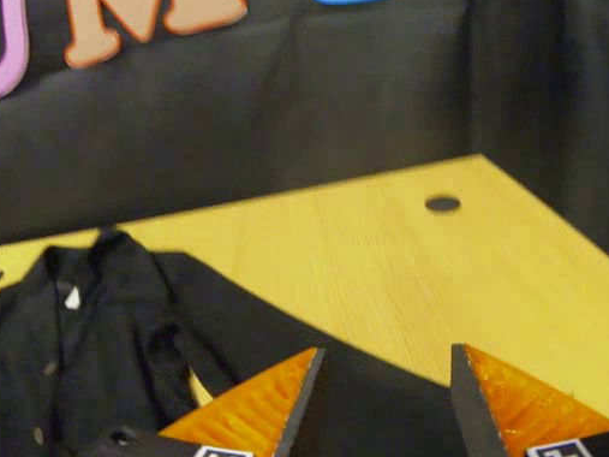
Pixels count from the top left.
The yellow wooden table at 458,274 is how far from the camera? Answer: approx. 38.7 cm
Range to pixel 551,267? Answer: approx. 35.8 cm
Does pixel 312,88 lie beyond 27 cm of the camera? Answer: yes
